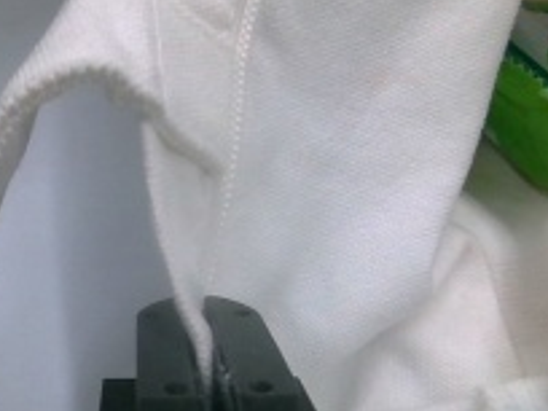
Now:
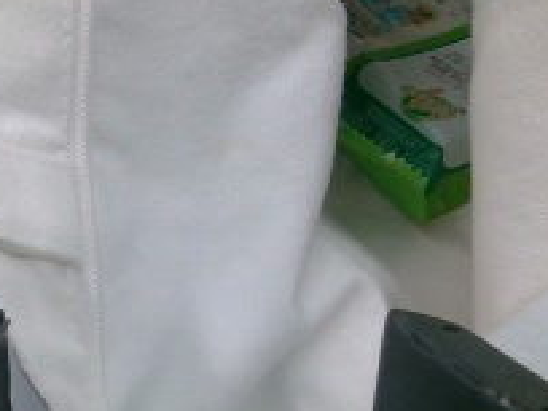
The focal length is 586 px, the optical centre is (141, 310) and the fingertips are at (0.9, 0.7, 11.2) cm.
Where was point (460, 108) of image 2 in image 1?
out of view
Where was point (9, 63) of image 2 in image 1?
out of view
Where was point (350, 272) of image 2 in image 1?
[469, 241]
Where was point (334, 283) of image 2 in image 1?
[454, 253]
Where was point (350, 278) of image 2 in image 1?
[467, 247]
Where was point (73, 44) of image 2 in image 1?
out of view
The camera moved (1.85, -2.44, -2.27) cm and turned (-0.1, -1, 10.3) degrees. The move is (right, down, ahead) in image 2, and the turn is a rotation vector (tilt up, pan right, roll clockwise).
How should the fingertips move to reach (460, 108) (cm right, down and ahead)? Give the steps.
Same point in image 1: out of view, so can't triangulate
Estimated depth ≈ 17.1 cm
Right of the camera = (x − centre x) × depth ÷ focal length = (460 − 141) × 17.1 ÷ 586 = 9.3 cm
Down from the camera = (y − centre y) × depth ÷ focal length = (108 − 310) × 17.1 ÷ 586 = -5.9 cm
Offset = (right, down, depth) − fingertips = (9.3, -5.9, 17.1) − (0.9, 0.7, 11.2) = (8.4, -6.6, 5.9) cm
If I closed now, would that point be between the fingertips? no
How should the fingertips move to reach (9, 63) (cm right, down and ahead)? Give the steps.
Same point in image 1: out of view, so can't triangulate
Estimated depth ≈ 10.7 cm
Right of the camera = (x − centre x) × depth ÷ focal length = (9 − 141) × 10.7 ÷ 586 = -2.4 cm
Down from the camera = (y − centre y) × depth ÷ focal length = (63 − 310) × 10.7 ÷ 586 = -4.5 cm
Offset = (right, down, depth) − fingertips = (-2.4, -4.5, 10.7) − (0.9, 0.7, 11.2) = (-3.3, -5.2, -0.5) cm
If I closed now, would that point be between the fingertips? no
